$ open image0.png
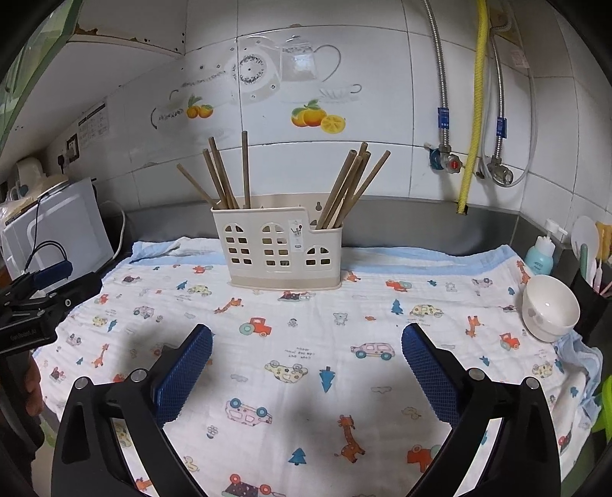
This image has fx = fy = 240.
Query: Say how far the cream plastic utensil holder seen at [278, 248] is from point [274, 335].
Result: 125 mm
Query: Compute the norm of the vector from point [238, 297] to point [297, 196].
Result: 189 mm
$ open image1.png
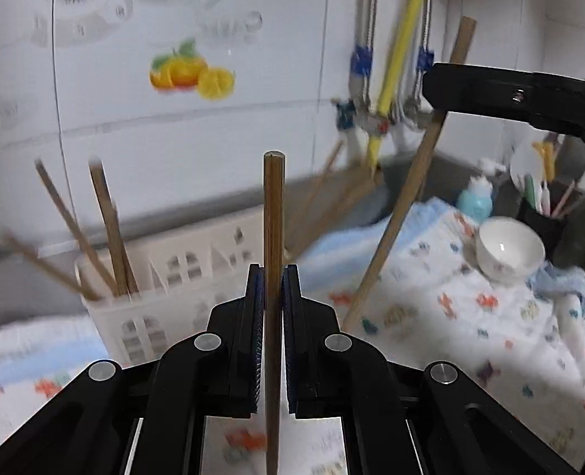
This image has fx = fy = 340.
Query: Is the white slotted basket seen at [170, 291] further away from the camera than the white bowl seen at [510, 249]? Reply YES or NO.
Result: NO
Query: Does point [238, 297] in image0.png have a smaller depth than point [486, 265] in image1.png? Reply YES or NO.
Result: YES
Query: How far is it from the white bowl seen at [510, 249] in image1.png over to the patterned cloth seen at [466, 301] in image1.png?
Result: 155 mm
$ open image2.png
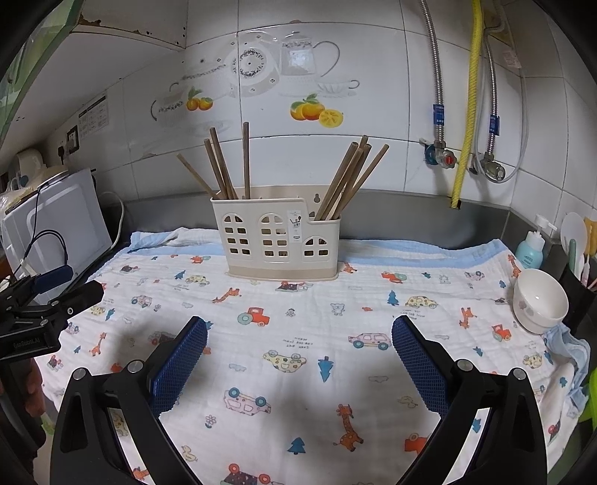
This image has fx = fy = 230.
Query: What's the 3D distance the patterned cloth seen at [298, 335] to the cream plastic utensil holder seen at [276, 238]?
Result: 144 mm
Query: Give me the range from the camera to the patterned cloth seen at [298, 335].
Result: 280 mm
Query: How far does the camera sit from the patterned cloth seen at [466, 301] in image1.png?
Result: 449 mm
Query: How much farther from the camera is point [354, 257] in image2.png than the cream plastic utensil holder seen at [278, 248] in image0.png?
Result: 84 mm
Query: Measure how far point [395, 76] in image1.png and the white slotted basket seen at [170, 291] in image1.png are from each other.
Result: 443 mm
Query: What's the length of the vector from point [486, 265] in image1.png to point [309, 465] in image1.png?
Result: 393 mm
